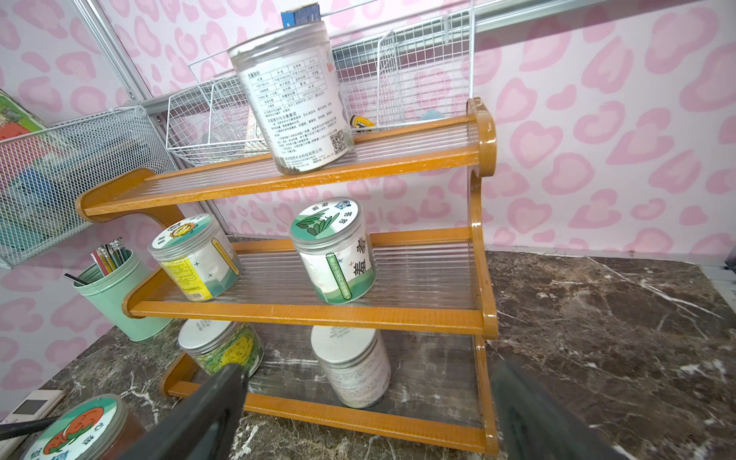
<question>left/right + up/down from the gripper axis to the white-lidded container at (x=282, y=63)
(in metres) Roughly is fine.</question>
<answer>left: 0.07; up: 0.11</answer>
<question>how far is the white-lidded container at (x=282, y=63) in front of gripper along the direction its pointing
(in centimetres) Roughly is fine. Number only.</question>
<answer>17</answer>
